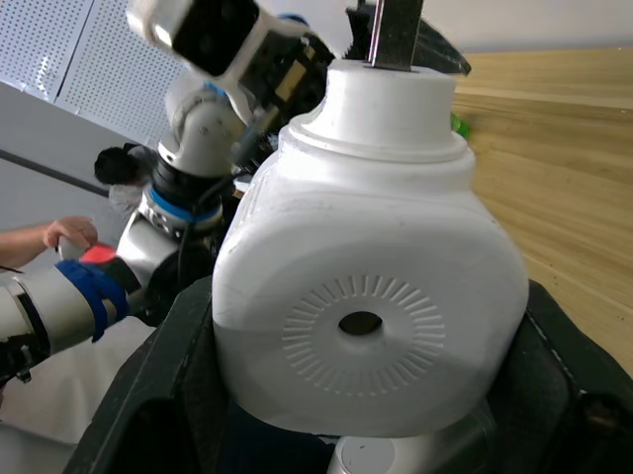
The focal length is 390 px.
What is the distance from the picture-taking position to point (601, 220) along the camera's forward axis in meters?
0.31

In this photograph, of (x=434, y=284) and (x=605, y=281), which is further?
(x=605, y=281)

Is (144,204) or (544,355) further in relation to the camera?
(144,204)

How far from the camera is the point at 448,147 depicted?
0.217 feet

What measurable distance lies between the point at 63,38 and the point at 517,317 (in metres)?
1.38

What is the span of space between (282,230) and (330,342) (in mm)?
25

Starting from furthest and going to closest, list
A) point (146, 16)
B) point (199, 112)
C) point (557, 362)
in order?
point (199, 112) > point (146, 16) > point (557, 362)

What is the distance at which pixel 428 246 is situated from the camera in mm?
63

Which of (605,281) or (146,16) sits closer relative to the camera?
(146,16)

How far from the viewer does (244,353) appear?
72 millimetres

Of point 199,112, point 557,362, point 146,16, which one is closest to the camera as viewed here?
point 557,362

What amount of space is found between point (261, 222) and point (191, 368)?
27mm

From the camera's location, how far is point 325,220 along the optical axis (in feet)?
0.20

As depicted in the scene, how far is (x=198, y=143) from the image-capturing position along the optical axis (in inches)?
11.11

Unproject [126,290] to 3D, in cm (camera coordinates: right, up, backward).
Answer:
(-15.5, -4.2, -31.1)

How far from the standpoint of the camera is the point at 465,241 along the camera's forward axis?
0.06 meters

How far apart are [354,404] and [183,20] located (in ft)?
0.60

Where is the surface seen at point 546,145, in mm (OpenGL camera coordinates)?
(227, 93, -377)

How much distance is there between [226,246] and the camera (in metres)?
0.07

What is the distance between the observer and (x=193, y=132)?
0.906ft

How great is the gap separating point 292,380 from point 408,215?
40 mm

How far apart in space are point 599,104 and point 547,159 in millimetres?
63

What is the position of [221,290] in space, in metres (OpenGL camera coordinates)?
(-0.017, -0.009, -0.068)
